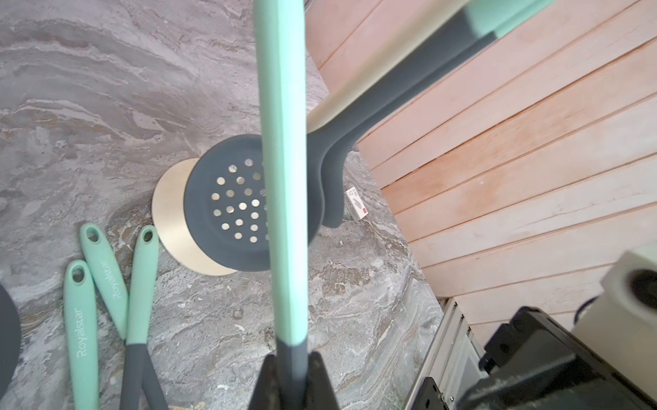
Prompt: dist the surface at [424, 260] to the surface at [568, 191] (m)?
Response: Best guess: 0.286m.

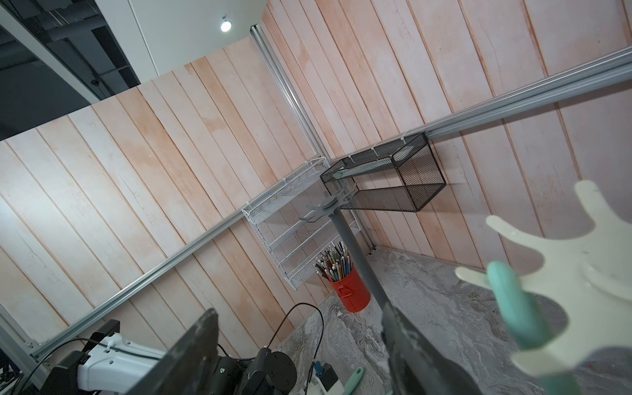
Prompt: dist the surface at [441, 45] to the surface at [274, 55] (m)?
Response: Best guess: 0.600m.

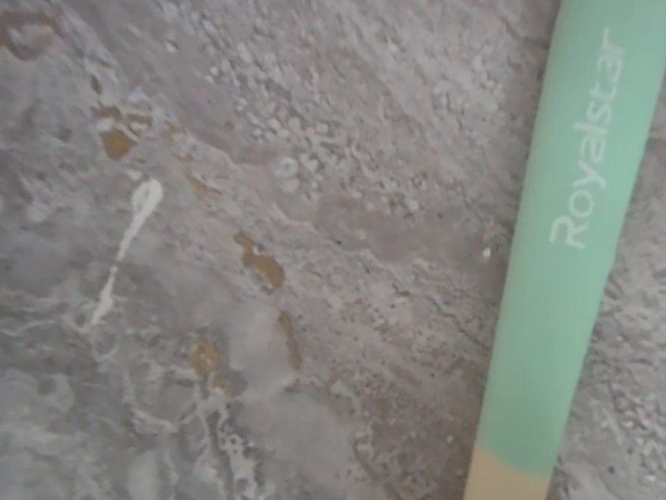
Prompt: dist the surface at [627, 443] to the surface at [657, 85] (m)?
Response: Best guess: 0.063m.

